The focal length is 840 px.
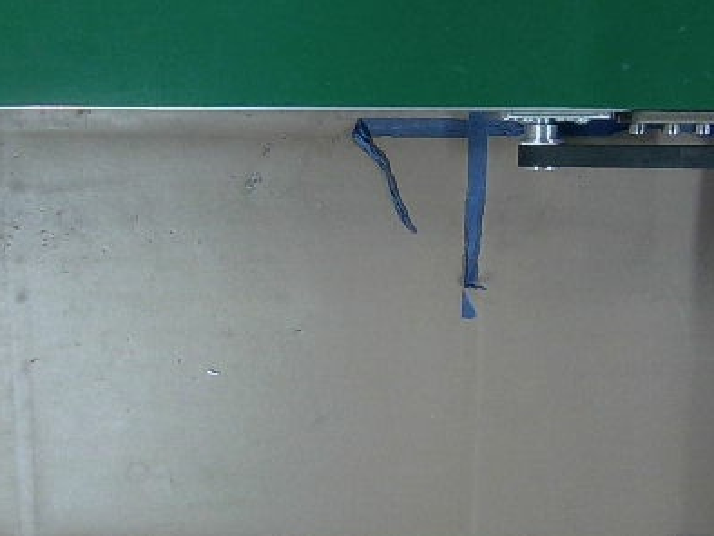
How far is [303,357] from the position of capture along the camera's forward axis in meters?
0.460

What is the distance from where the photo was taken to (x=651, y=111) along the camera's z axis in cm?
36.6

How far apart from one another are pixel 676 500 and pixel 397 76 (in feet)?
0.937

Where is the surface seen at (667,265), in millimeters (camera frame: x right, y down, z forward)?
(165, -1, 449)

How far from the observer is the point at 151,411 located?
0.467 metres

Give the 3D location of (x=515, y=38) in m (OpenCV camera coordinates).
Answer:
(0.068, -0.099, 0.363)

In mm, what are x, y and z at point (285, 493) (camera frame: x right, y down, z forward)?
(-40, 126, 473)

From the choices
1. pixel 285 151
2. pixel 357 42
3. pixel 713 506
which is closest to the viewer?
pixel 357 42

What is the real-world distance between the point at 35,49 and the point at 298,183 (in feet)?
0.472

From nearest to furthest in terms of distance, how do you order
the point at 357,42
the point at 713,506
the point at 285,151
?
1. the point at 357,42
2. the point at 285,151
3. the point at 713,506

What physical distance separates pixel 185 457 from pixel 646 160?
28.8 centimetres

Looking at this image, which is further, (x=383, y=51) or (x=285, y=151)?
(x=285, y=151)

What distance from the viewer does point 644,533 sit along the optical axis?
0.474 m

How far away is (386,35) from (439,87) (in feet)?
0.105

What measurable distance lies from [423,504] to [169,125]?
0.249 meters

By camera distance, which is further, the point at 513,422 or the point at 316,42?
the point at 513,422

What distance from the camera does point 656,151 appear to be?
0.379 meters

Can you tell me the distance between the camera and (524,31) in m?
0.363

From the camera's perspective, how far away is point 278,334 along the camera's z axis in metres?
0.458

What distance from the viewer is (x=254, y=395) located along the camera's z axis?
46.4 cm

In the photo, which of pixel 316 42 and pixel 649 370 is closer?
pixel 316 42

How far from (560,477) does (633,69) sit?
22.7 centimetres

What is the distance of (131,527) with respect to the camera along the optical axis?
18.82 inches
